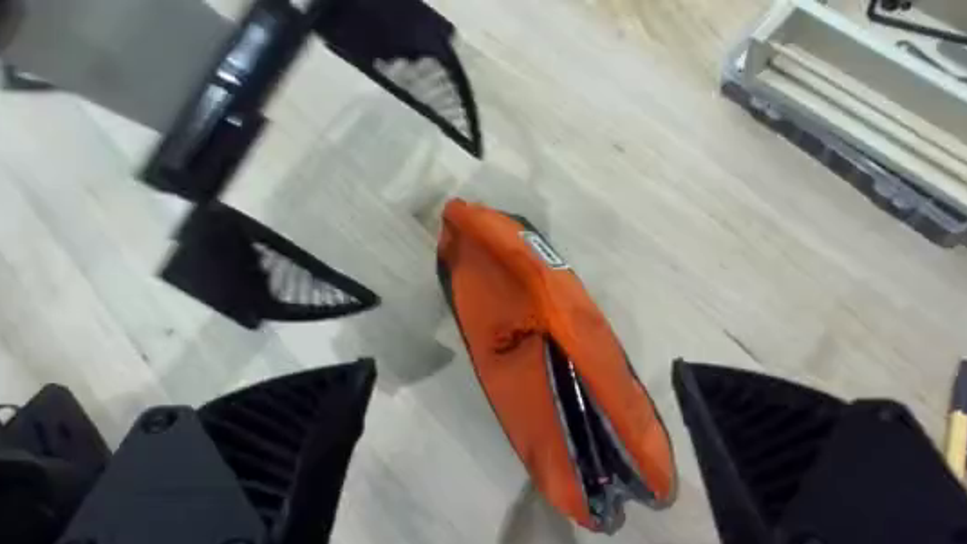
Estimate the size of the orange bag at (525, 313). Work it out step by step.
True span ~ 21.2 cm
Endpoints: (469, 204), (623, 503)
Span in the image = sqrt((623 - 469)**2 + (503 - 204)**2) = 336 px
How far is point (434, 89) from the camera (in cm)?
32.9
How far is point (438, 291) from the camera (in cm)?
49.7
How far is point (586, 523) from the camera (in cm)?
36.3
